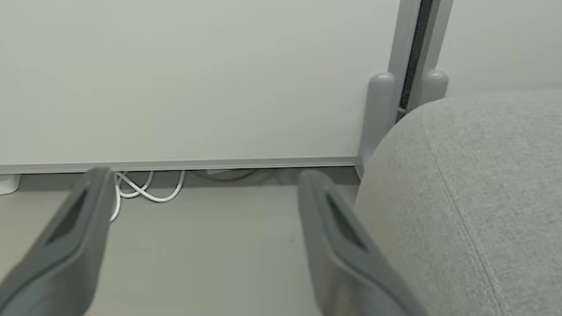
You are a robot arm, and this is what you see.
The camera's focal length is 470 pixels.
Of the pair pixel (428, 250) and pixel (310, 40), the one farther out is pixel (310, 40).
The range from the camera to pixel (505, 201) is 352 millimeters.
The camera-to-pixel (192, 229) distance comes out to 795 millimeters.
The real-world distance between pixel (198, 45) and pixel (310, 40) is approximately 167 millimeters.
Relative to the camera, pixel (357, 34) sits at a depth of 710 millimeters.
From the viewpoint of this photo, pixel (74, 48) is 671 millimeters away.
